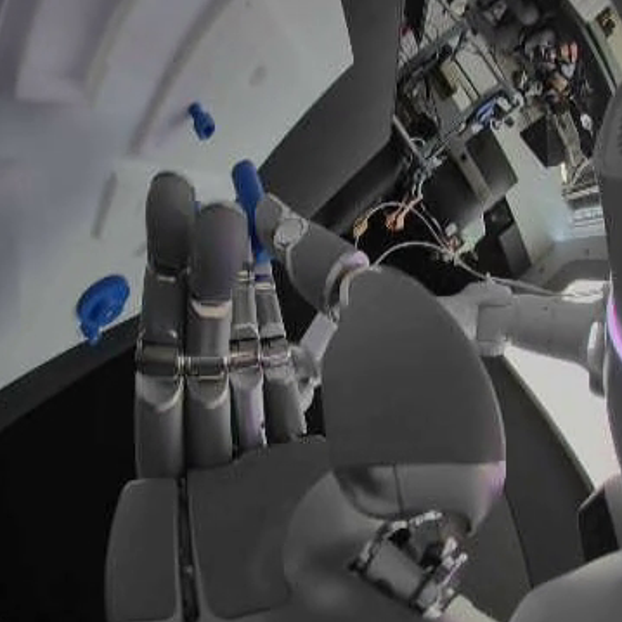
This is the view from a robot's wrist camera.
the surface at (x=338, y=120) camera range: 0.292 m
d(the surface at (x=437, y=174), the surface at (x=479, y=170)): 0.226 m
the surface at (x=437, y=174) observed depth: 1.052 m
the surface at (x=182, y=137) camera distance: 0.134 m
range to the surface at (x=208, y=71): 0.105 m
distant one of the surface at (x=479, y=170), the surface at (x=288, y=182): the surface at (x=479, y=170)
the surface at (x=108, y=226) camera range: 0.137 m
